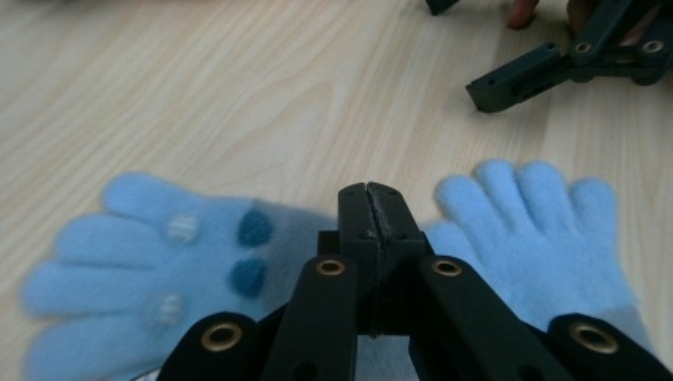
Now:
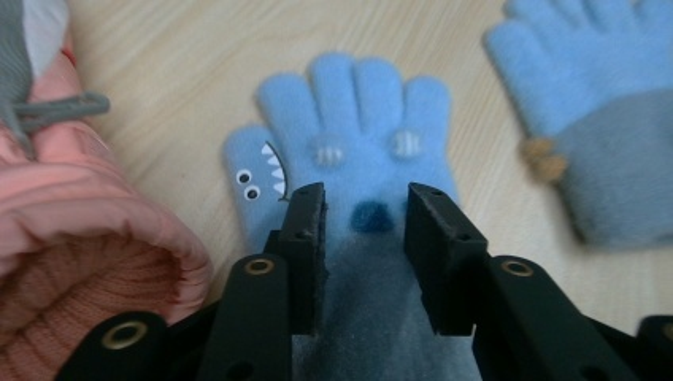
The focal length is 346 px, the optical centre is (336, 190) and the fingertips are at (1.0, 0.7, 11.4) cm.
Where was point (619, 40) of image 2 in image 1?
[557, 243]
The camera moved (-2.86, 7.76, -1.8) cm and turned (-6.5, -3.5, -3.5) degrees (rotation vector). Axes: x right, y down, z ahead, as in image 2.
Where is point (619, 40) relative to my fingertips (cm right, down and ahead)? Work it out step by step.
Same point in image 1: (557, 243)
Lens distortion: small
Without the rotation = (557, 243) rotated by (6.5, 3.5, 3.5) degrees = (582, 219)
Disparity in y = 219 − 40 = 179 px
Pixels from centre = 219 − 190 = 29 px
Depth = (focal length × move down − pixels from centre × move ahead) / disparity = (346 × 7.76 − 29 × (-1.8)) / 179 = (2684.96 − (-52.2)) / 179 = 2737.16 / 179 = 15.3 cm
Right of the camera ≈ 12.7 cm
Down from the camera ≈ -6.7 cm
From the fingertips = (right, down, depth) − fingertips = (12.7, -6.7, 15.3) − (1.0, 0.7, 11.4) = (11.7, -7.4, 3.9) cm
Is that point where the fingertips would close? no
